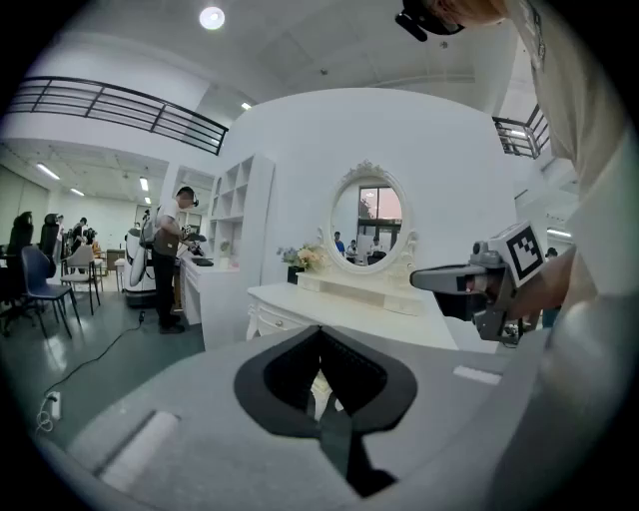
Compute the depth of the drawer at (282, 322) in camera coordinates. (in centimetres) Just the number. 68.6
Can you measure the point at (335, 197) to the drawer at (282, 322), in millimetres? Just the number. 867
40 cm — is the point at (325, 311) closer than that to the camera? no
